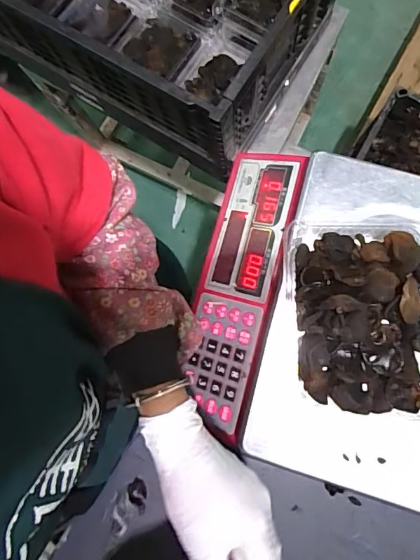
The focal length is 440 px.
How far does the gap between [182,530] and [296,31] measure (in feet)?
2.16

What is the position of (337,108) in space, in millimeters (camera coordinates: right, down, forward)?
(421, -565, 1334)

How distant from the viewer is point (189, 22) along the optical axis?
0.71 metres

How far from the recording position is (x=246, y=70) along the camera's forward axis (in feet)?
1.65

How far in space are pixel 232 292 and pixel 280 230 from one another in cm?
8.4

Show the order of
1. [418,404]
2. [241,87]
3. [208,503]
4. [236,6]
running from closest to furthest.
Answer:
[208,503], [418,404], [241,87], [236,6]

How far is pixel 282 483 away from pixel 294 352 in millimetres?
159

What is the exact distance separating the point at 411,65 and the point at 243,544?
127.8cm

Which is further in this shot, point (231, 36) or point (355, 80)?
point (355, 80)

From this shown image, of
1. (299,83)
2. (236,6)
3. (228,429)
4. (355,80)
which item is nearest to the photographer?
(228,429)

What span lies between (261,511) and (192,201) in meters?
1.07

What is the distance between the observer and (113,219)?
37.4 centimetres

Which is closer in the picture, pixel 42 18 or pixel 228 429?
pixel 228 429

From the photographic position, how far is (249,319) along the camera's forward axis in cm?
46.6

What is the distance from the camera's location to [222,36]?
2.293 ft

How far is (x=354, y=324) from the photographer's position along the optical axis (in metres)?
0.37

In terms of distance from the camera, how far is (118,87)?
63.6cm

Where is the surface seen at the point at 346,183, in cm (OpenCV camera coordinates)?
(14.0, -9.9, 42.9)

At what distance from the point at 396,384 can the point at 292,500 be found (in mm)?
199

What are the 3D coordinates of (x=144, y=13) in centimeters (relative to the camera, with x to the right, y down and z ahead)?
(-12.0, -48.5, 71.9)

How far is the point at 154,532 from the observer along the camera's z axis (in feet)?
1.72

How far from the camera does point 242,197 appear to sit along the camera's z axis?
49.6 cm

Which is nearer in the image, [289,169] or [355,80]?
[289,169]
